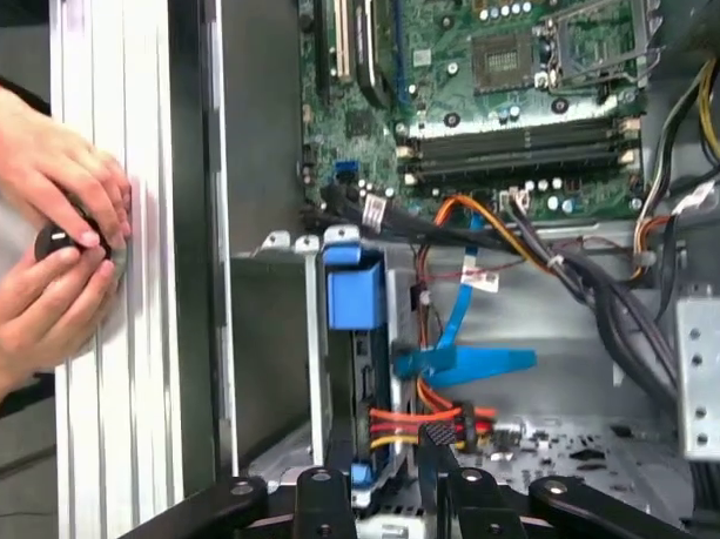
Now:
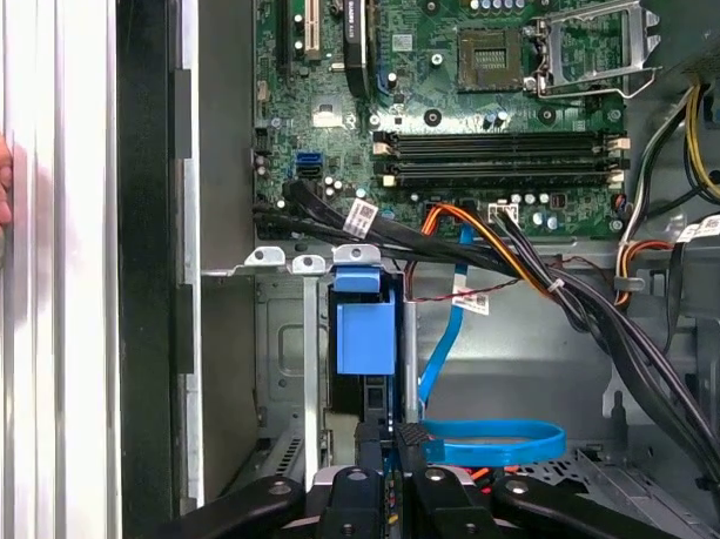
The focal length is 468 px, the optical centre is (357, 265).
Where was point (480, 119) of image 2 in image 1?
[496, 116]
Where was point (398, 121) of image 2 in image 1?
[421, 126]
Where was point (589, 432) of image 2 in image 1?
[621, 409]
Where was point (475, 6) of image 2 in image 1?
[484, 16]
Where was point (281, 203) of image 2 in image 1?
[323, 206]
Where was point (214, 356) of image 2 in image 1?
[260, 326]
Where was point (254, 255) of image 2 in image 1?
[269, 239]
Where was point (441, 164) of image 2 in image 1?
[459, 161]
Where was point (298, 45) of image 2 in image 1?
[333, 72]
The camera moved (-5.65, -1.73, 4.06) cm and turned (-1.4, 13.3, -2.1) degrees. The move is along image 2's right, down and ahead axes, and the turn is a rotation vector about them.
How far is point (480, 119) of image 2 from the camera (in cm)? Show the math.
In image 1: (496, 116)
Lens distortion: small
Corrected for the turn = (496, 116) rotated by (1.4, -13.3, 2.1) degrees = (389, 113)
Shift in x = 389 - 480 = -91 px
Pixels from centre = 389 - 357 = 32 px
Depth = (focal length * move right - pixels from centre * move ahead) / shift = (468 * (-5.65) - 32 * 4.06) / (-91) = (-2644.2 - 129.92) / (-91) = -2774.12 / (-91) = 30.5 cm
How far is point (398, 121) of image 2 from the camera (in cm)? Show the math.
In image 1: (421, 126)
Lens distortion: small
Corrected for the turn = (421, 126) rotated by (1.4, -13.3, 2.1) degrees = (317, 115)
Shift in x = 317 - 398 = -81 px
Pixels from centre = 317 - 357 = -40 px
Depth = (focal length * move right - pixels from centre * move ahead) / shift = (468 * (-5.65) - (-40) * 4.06) / (-81) = (-2644.2 - (-162.4)) / (-81) = -2481.8 / (-81) = 30.6 cm
